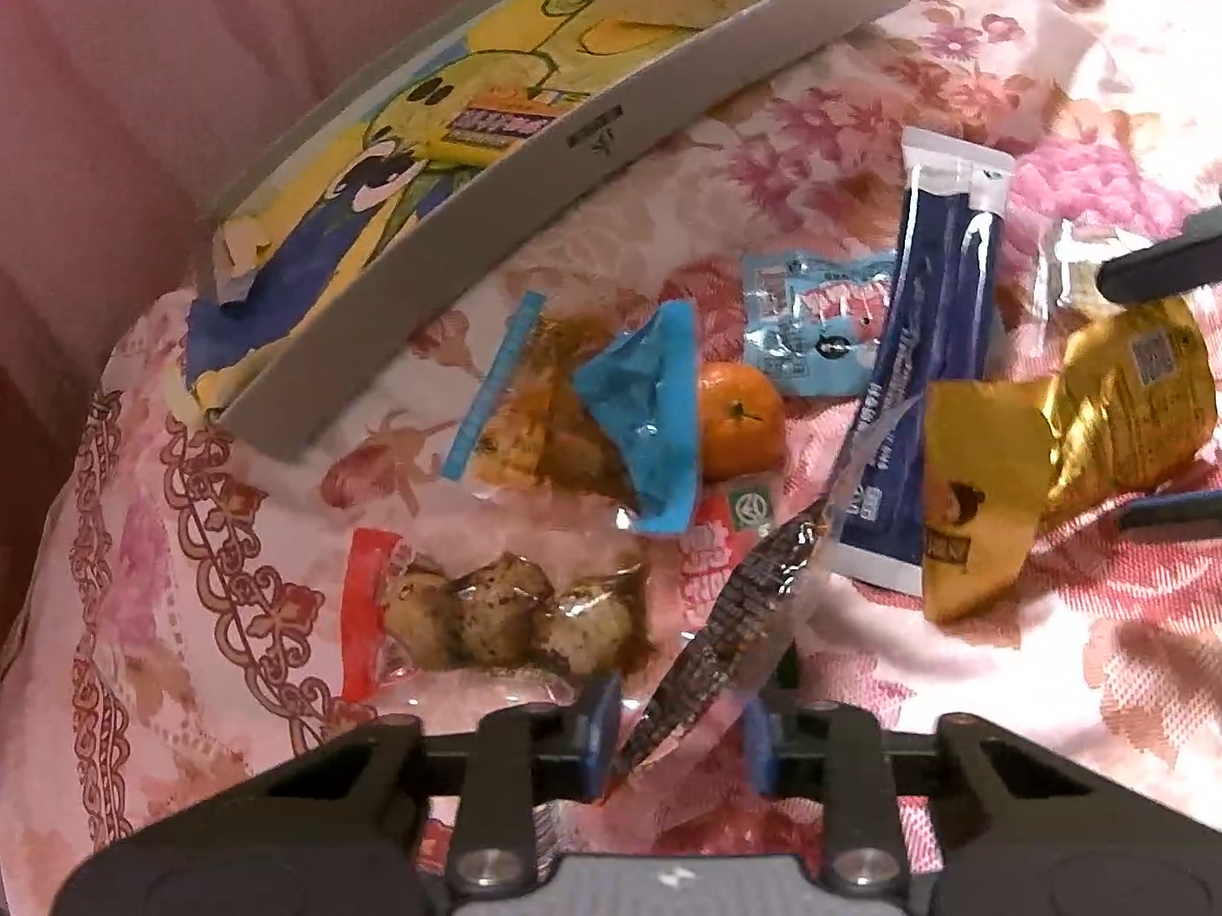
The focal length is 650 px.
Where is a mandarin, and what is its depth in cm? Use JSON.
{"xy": [739, 429], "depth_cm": 18.4}
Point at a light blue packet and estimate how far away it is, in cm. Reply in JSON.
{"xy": [811, 321], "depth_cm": 20.6}
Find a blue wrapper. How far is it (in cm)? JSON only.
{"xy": [653, 407], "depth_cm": 18.3}
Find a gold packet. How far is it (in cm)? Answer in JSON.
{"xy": [1124, 407], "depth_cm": 13.5}
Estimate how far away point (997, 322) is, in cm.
19.0
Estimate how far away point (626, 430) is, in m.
0.183
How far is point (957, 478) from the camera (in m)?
0.163
